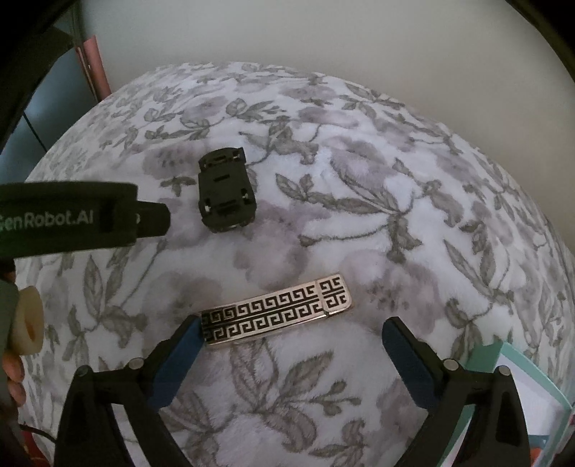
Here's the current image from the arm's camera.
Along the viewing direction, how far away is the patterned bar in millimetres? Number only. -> 110
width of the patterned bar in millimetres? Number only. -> 19
